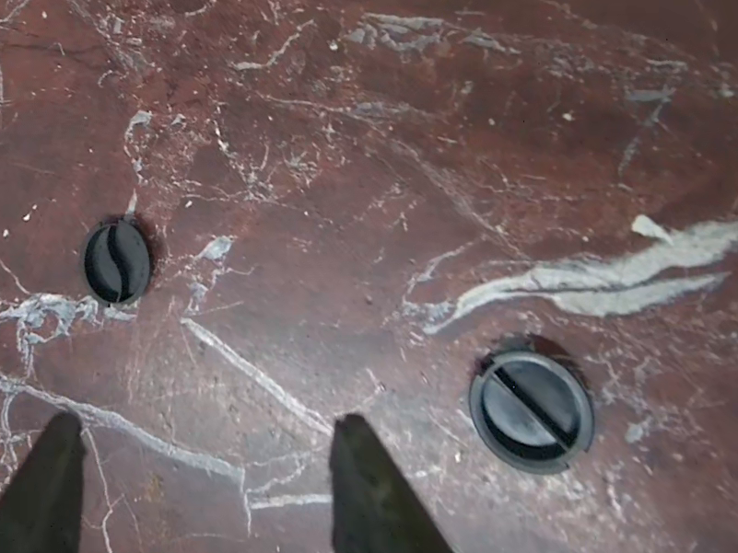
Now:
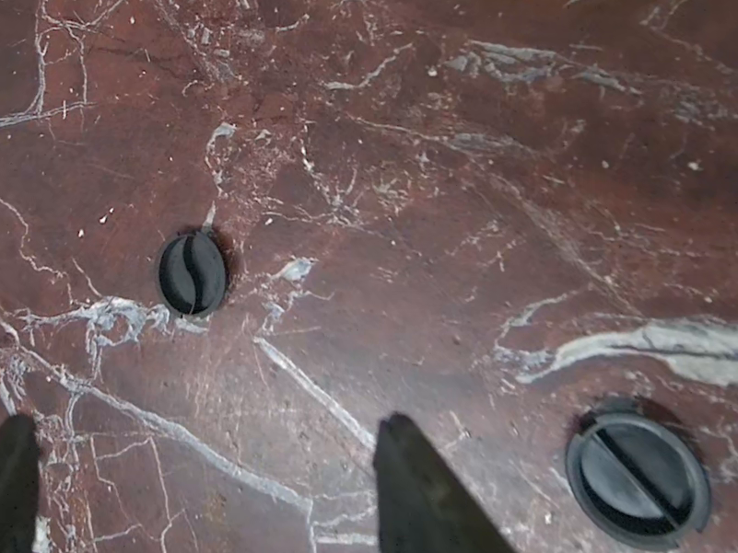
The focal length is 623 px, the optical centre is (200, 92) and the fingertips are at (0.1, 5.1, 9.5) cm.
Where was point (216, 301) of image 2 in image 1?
[142, 287]
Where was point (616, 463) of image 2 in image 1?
[513, 398]
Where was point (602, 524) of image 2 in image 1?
[504, 456]
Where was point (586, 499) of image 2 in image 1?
[489, 434]
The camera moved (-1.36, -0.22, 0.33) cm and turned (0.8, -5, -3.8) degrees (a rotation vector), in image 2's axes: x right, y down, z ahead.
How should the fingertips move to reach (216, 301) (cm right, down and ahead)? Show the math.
In image 1: (142, 287)
Lens distortion: small
With the camera's turn undone = (142, 287) rotated by (-0.8, 5, 3.8) degrees = (183, 293)
Disparity in x = 183 - 216 = -33 px
Pixels from centre = 183 - 200 = -17 px
Depth = (focal length × move right - pixels from centre × move ahead) / disparity = (623 × (-1.36) - (-17) × 0.33) / (-33) = (-847.28 - (-5.61)) / (-33) = -841.67 / (-33) = 25.5 cm
Right of the camera ≈ 0.7 cm
Down from the camera ≈ 8.0 cm
From the fingertips = (right, down, depth) - fingertips = (0.7, 8.0, 25.5) - (0.1, 5.1, 9.5) = (0.6, 2.9, 16.0) cm
Would closing now pinch that exact spot? no
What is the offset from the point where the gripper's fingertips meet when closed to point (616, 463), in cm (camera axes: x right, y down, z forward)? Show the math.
In image 1: (513, 398)
Lens distortion: small
With the camera's turn undone = (513, 398) rotated by (-0.8, 5, 3.8) degrees = (564, 447)
Disparity in x = 564 - 616 = -52 px
Pixels from centre = 564 - 200 = 364 px
Depth = (focal length × move right - pixels from centre × move ahead) / disparity = (623 × (-1.36) - 364 × 0.33) / (-52) = (-847.28 - 120.12) / (-52) = -967.4 / (-52) = 18.6 cm
Right of the camera ≈ 12.5 cm
Down from the camera ≈ 10.4 cm
From the fingertips = (right, down, depth) - fingertips = (12.5, 10.4, 18.6) - (0.1, 5.1, 9.5) = (12.4, 5.3, 9.1) cm
Would closing now pinch that exact spot? no
